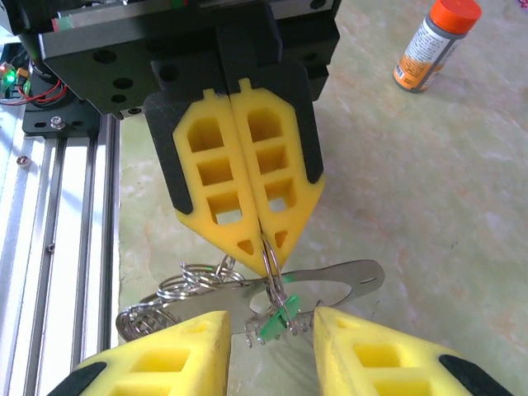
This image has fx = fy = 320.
Query: An arrow in the image starts at the orange-capped bottle at (451, 18) and ends at the silver screw at (58, 123). Ignoring vertical movement, which way does it point, left or right?
Result: left
Query: Would shoving the orange-capped bottle at (451, 18) rightward bring it closer to the middle of the picture?
Result: no
